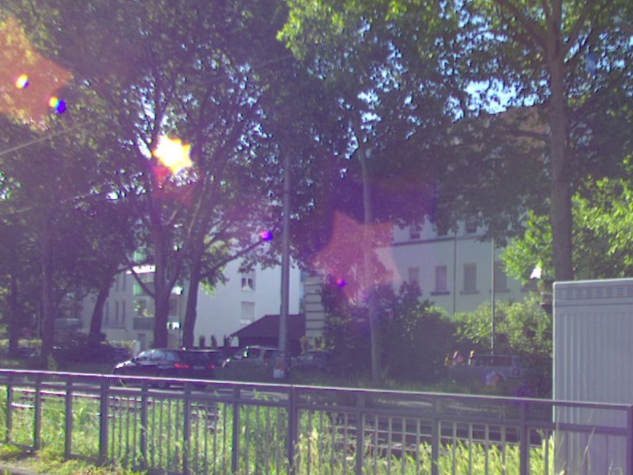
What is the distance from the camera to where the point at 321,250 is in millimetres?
39217

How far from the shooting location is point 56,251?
4798 cm

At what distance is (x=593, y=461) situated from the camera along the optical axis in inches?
398

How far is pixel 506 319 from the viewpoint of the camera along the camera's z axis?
158 feet

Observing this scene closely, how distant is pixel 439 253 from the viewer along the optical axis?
5243 cm

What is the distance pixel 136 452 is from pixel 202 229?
36837 mm

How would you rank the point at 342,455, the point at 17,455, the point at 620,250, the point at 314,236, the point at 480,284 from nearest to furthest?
the point at 342,455, the point at 17,455, the point at 314,236, the point at 620,250, the point at 480,284

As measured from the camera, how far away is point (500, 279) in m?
49.0

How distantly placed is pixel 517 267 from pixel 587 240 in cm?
389

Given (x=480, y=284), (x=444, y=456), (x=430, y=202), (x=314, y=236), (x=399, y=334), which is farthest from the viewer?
(x=480, y=284)

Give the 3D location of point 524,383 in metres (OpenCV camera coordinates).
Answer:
(6.82, 4.57, 26.47)

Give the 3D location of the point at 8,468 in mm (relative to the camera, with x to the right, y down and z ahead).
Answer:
(-3084, 2282, 8748)

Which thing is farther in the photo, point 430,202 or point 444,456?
point 430,202

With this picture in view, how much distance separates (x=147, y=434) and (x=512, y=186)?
59.5ft

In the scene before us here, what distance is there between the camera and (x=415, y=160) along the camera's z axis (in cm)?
3354

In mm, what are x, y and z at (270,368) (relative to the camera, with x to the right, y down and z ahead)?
(-1947, 5568, 37029)

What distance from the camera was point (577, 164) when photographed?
74.4 ft

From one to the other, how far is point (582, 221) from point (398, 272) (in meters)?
14.9

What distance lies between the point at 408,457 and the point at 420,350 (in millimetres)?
19991

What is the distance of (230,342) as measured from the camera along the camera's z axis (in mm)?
74163

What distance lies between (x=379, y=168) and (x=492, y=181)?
6.48 meters

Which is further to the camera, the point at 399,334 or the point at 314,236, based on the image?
the point at 314,236

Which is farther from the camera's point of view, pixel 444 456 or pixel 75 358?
pixel 75 358
